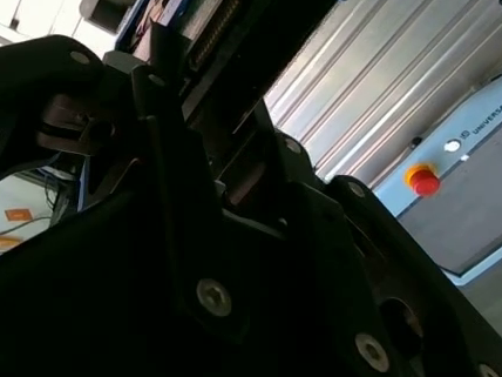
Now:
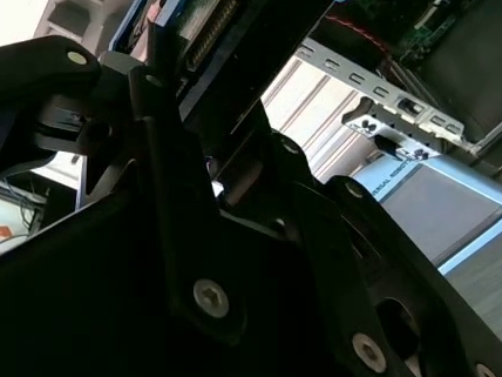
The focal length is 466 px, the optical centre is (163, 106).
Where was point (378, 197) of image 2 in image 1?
[493, 125]
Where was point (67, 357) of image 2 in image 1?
on the gripper
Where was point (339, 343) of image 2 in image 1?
on the gripper
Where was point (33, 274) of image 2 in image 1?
on the gripper
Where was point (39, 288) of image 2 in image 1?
on the gripper
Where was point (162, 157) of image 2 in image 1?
on the gripper
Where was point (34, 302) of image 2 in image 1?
on the gripper
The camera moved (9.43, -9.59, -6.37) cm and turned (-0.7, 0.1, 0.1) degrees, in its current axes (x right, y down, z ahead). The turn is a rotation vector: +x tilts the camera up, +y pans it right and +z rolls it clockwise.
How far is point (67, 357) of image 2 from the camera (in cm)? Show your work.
In image 1: it moves with the camera, so can't triangulate
Depth by eye ~ 5.7 cm
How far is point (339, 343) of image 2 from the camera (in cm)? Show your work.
In image 1: it moves with the camera, so can't triangulate
Depth by eye ~ 6.8 cm
